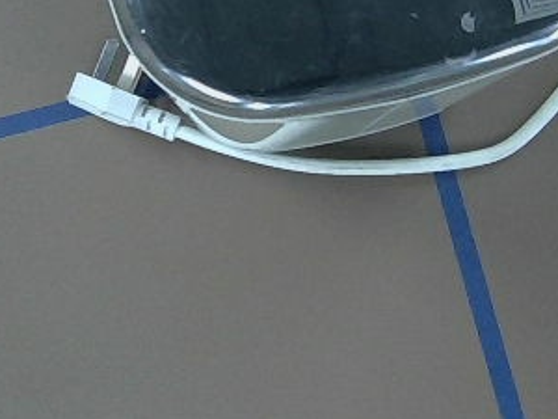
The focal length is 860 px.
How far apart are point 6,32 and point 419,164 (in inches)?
8.26

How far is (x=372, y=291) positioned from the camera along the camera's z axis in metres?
0.415

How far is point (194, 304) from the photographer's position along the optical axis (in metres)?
0.413

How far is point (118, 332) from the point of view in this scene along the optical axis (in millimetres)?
413

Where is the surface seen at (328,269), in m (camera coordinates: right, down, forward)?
(0.023, 0.027, 0.414)

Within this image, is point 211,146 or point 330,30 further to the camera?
point 211,146

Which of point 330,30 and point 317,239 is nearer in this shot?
point 330,30

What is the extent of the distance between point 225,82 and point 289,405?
220mm

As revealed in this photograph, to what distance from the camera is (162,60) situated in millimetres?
234

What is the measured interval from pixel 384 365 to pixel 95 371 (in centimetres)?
13.5

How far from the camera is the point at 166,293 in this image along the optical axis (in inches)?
16.27

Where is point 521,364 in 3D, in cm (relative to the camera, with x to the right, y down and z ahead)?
(10.9, 6.9, 41.6)

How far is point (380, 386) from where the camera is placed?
415 millimetres

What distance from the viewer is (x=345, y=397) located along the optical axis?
16.32 inches

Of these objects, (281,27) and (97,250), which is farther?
(97,250)

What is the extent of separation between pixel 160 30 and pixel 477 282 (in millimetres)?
235

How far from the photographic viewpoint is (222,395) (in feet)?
1.357

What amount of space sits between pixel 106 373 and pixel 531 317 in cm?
19.8

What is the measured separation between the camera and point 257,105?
0.235 meters

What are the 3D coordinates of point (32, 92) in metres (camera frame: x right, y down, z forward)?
(-0.121, -0.057, 0.412)

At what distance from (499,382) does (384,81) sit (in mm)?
225
